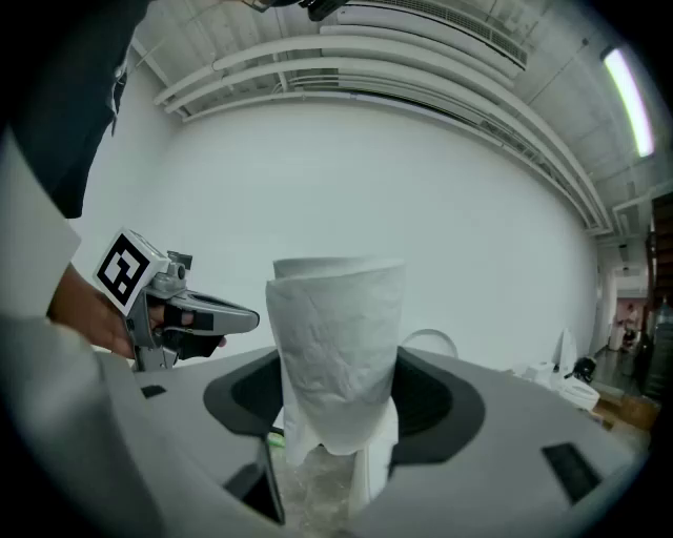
What is the distance between the camera and the point at (289, 149) in centimeters? Return JSON.
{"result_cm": 90.2}
What is the distance between the camera and the point at (410, 204) in centimeters? Return JSON.
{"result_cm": 83.9}
What is the distance between the camera and the point at (332, 126) in centimeters? Return JSON.
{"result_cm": 90.6}
What is the distance between the camera and the point at (301, 402) in centimeters? Return JSON.
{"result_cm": 8.4}
What is the distance between the camera and the point at (317, 125) in centimeters? Return JSON.
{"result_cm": 91.3}
What is the distance between the camera and the point at (286, 240) in centimeters? Return JSON.
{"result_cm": 84.9}
How far away from the viewer does the point at (290, 218) sit in centimeters? Return JSON.
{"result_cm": 85.8}
